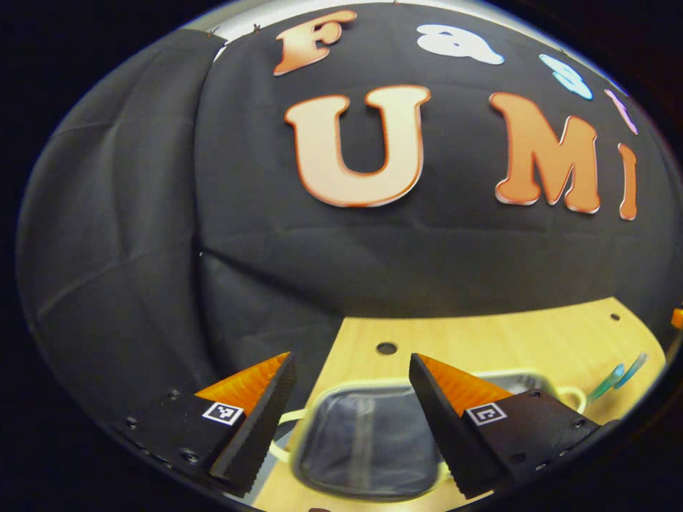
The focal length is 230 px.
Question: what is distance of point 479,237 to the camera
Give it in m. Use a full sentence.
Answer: The camera is separated from point 479,237 by 0.474 m.

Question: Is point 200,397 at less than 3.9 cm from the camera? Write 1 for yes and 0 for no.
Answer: 0

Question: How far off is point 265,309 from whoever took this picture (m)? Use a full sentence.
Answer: Point 265,309 sits 0.640 m from the camera.

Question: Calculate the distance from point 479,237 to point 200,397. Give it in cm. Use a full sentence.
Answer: From point 479,237 to point 200,397 it is 57.9 cm.

